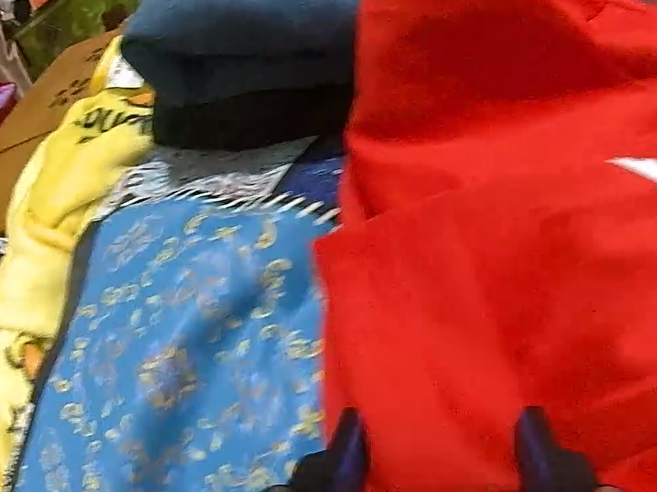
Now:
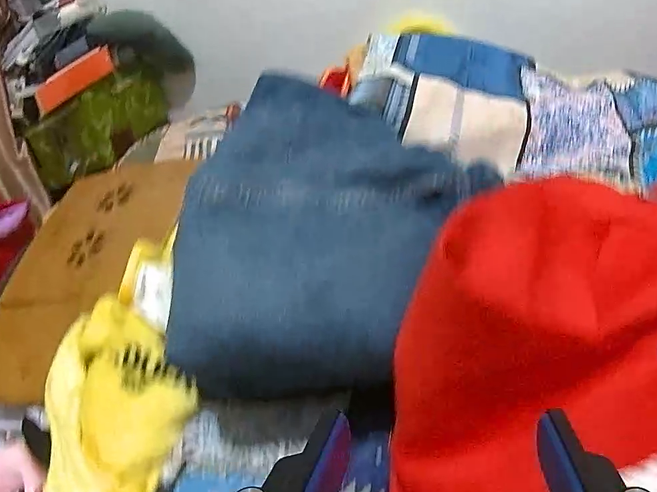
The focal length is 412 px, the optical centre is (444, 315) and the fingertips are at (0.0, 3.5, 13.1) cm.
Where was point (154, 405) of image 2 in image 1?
[102, 148]
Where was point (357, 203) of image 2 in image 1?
out of view
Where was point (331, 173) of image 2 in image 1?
out of view
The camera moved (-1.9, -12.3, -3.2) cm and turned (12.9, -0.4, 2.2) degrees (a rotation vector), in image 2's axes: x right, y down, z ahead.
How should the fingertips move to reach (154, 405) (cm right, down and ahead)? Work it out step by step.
In image 1: (102, 148)
Lens distortion: too large to triangulate
Depth by eye ≈ 23.7 cm
Right of the camera ≈ -20.9 cm
Down from the camera ≈ 6.5 cm
Offset = (right, down, depth) - fingertips = (-20.9, 6.5, 23.7) - (0.0, 3.5, 13.1) = (-20.9, 3.0, 10.6) cm
Is that point where the fingertips would close? no
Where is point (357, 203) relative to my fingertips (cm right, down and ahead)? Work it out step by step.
In image 1: out of view, so can't triangulate
Depth by eye ≈ 27.0 cm
Right of the camera ≈ -6.0 cm
Down from the camera ≈ -7.7 cm
Offset = (right, down, depth) - fingertips = (-6.0, -7.7, 27.0) - (0.0, 3.5, 13.1) = (-6.0, -11.2, 13.9) cm
Is that point where the fingertips would close? no
